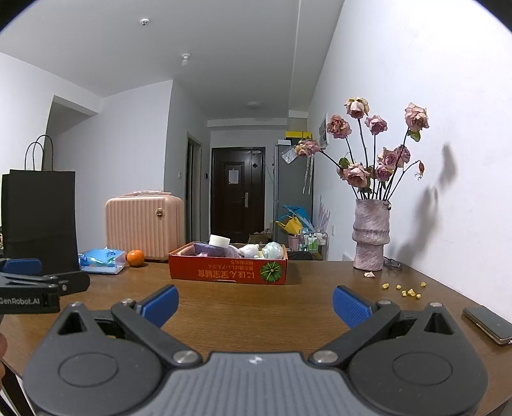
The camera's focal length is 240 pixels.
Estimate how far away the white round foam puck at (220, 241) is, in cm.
70.8
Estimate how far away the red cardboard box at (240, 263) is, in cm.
66.5
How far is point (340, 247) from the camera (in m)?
1.871
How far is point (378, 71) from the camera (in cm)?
91.4
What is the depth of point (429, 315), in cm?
6.9
